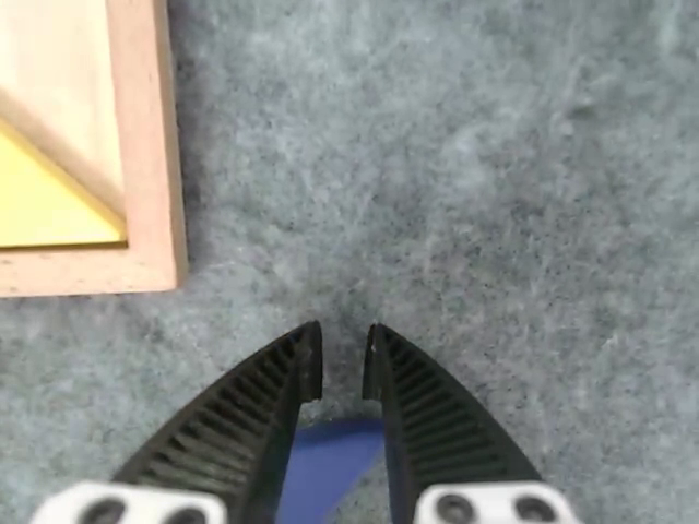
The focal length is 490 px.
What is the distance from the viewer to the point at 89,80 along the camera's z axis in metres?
0.109

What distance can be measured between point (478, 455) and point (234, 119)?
89 mm

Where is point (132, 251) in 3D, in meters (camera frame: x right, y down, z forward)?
(-0.050, -0.002, 0.109)

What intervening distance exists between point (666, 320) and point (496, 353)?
4.7 centimetres

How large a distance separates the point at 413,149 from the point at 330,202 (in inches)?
0.95

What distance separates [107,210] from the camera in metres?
0.109

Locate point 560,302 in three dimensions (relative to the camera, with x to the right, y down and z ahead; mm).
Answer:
(52, 11, 129)

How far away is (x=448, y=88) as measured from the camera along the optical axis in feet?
0.387

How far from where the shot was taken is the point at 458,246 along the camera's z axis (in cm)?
12.4

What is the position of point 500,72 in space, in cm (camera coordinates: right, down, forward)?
(3.4, -4.5, 11.8)

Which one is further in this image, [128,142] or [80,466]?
[80,466]

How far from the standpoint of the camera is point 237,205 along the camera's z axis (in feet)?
0.389

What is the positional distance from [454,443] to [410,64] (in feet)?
0.276

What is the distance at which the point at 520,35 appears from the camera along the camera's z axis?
117 millimetres

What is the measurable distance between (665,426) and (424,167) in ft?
0.327

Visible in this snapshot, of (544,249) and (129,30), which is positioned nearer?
(129,30)

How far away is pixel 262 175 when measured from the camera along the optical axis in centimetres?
11.8

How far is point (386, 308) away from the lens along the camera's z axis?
0.126m

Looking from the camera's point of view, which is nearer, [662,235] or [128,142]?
[128,142]

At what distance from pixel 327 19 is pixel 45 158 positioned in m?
0.069

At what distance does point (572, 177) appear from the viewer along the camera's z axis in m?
0.124
